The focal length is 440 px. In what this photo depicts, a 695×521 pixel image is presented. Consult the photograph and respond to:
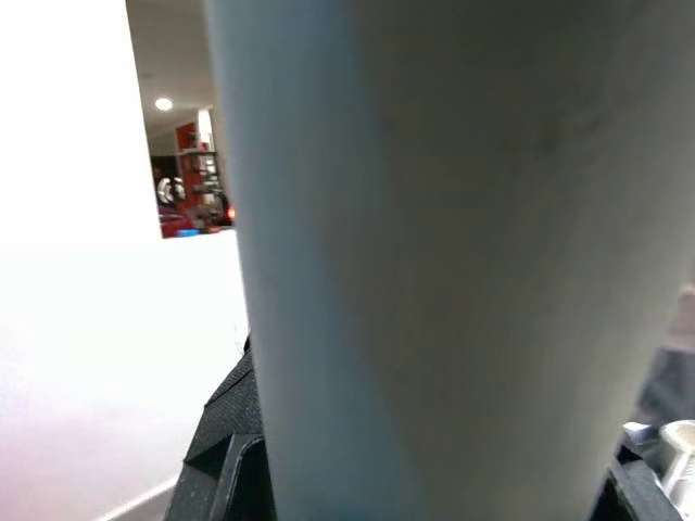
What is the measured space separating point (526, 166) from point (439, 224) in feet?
0.036

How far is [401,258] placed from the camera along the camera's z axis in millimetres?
49

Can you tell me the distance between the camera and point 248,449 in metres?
0.067

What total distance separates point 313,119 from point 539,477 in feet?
0.174

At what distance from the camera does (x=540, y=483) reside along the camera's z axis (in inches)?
2.29

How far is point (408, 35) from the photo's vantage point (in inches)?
1.77

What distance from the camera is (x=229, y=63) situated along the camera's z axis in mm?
48

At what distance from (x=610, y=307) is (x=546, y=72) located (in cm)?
2.7

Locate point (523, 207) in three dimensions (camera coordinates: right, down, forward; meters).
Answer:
(0.019, -0.006, 0.048)

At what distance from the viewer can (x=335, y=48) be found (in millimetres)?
46

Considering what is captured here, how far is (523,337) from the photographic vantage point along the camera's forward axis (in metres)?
0.050

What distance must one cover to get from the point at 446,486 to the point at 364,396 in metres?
0.017

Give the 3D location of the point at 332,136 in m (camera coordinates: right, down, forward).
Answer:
(-0.002, -0.013, 0.047)

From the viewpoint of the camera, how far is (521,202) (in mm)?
48

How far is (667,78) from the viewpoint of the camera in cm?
4.7

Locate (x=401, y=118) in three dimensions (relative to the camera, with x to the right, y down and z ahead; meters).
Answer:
(0.005, -0.015, 0.046)

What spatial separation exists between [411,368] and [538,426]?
0.018m

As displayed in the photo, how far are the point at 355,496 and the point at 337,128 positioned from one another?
47 mm
